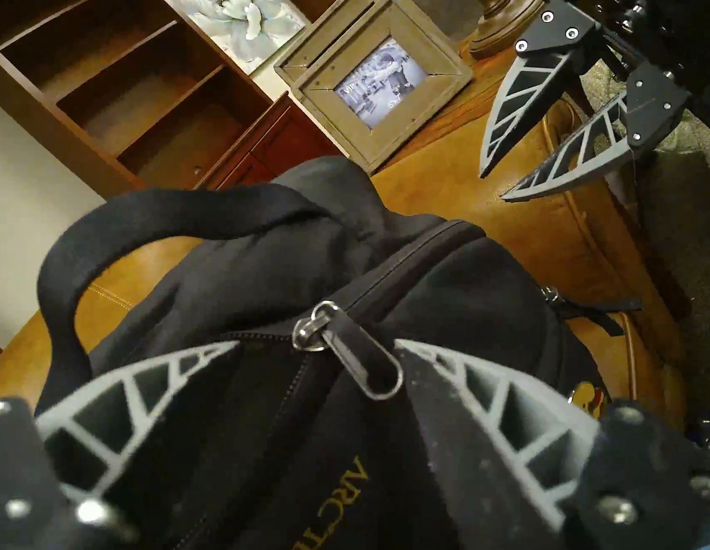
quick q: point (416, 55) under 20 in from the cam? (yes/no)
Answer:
No
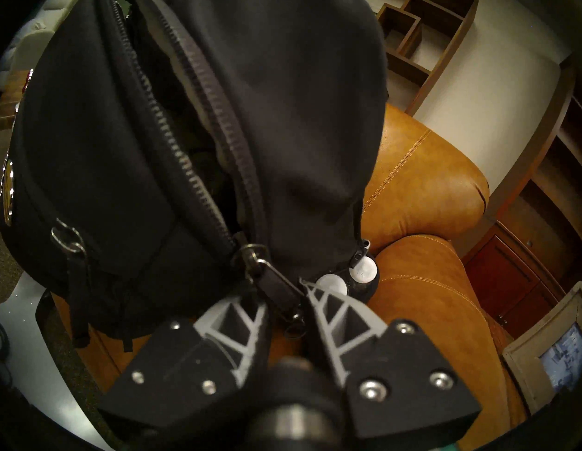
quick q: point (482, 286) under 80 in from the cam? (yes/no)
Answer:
Yes
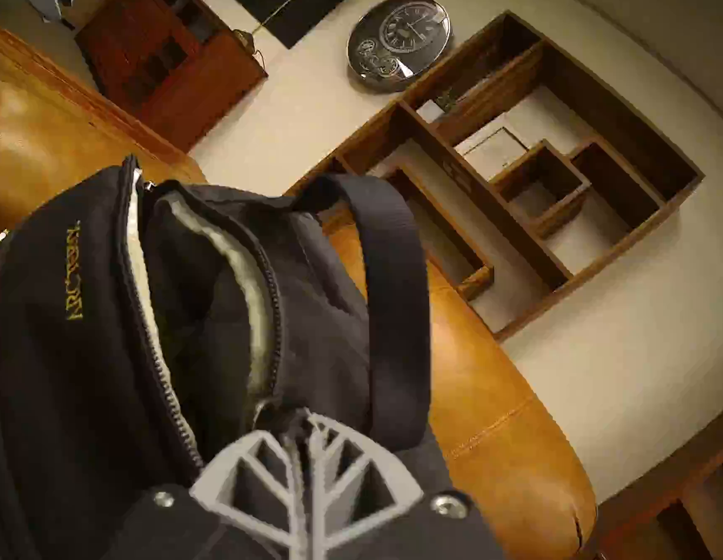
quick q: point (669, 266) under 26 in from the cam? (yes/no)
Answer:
No
